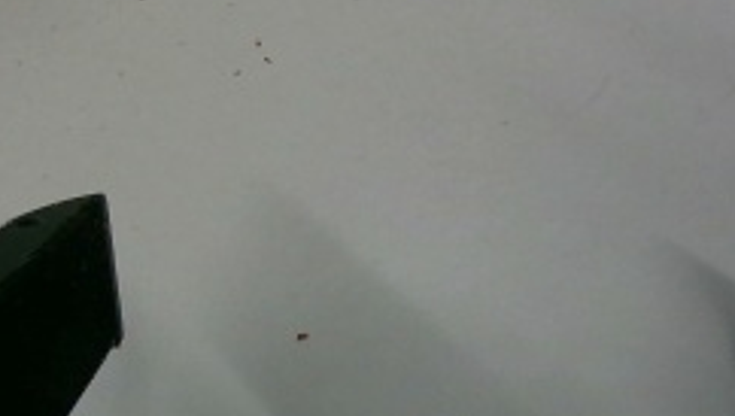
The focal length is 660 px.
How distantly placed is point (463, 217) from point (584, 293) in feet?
0.080

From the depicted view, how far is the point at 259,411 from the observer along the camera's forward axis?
11.0cm

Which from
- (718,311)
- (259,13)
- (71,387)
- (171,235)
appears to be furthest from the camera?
(259,13)

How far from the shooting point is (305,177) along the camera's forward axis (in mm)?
130

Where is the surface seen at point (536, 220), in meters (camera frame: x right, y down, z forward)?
(0.030, 0.002, 0.117)

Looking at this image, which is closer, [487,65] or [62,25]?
[487,65]

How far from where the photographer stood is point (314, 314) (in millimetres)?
116

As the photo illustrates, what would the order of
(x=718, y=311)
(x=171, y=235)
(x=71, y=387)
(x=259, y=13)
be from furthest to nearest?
(x=259, y=13), (x=171, y=235), (x=718, y=311), (x=71, y=387)

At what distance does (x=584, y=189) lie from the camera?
118mm

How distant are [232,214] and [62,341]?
5.4 centimetres

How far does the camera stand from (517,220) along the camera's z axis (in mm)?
117

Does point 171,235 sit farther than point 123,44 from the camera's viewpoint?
No

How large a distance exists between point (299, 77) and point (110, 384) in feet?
0.233

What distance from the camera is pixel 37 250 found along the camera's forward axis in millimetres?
74

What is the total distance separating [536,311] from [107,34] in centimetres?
12.2

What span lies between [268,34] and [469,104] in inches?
2.03

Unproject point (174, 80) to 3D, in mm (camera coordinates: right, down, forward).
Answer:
(-44, -29, 150)

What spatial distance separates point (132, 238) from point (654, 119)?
0.103m

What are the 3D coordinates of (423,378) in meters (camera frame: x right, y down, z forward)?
(0.009, 0.027, 0.107)

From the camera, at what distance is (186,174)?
0.445 ft

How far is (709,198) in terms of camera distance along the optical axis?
112 mm

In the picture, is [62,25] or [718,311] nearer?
[718,311]

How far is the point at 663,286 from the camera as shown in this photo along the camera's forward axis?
107mm
